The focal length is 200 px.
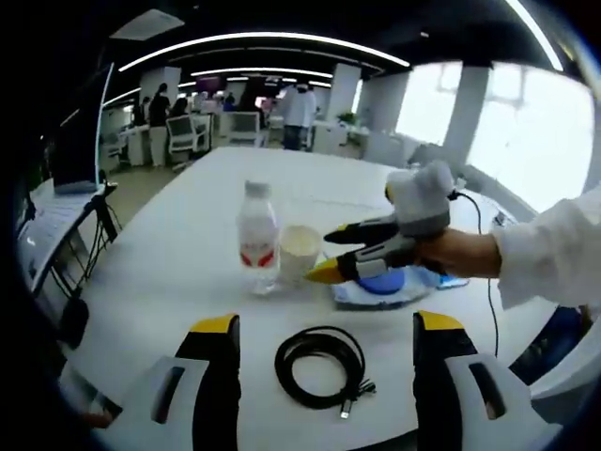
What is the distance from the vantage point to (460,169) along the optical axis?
2076mm

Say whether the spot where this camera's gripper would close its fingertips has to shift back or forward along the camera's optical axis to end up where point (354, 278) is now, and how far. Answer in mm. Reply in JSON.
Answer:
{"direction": "forward", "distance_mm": 93}

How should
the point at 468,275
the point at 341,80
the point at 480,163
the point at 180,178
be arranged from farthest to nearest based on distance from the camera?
the point at 341,80 > the point at 480,163 > the point at 180,178 > the point at 468,275

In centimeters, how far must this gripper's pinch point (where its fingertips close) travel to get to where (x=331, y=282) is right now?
10.5

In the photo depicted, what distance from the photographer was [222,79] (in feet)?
7.135

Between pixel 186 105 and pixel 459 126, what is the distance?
3.832 metres

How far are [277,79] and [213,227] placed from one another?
322.2 cm

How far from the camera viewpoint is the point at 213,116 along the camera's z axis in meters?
2.669

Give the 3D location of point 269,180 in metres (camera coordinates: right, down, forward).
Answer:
(-0.173, -0.175, 0.649)

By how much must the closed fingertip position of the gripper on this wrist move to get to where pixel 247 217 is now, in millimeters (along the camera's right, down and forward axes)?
(-81, -67, 94)

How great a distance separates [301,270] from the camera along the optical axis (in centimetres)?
28.6

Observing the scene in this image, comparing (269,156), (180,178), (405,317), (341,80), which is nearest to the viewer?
(405,317)

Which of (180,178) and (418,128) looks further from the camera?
(418,128)

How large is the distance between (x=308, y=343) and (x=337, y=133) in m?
3.132

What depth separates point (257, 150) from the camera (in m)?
0.962

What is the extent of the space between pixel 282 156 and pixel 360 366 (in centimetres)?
93.0

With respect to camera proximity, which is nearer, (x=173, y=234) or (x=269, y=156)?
(x=173, y=234)

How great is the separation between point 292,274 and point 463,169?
279.6cm

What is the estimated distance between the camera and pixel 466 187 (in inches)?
80.66

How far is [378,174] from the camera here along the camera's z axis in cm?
94.5

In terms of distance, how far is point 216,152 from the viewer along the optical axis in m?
0.869

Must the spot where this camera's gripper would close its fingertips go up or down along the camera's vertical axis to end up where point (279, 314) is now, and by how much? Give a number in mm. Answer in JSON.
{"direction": "down", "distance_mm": 69}

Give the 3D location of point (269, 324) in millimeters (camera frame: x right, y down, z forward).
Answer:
(-70, 129, 253)

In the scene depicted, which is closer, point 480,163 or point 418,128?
point 480,163

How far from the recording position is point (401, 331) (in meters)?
0.271

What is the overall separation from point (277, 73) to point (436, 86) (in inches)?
162.92

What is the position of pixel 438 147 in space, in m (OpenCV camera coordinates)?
(1.467, -1.046, 2.007)
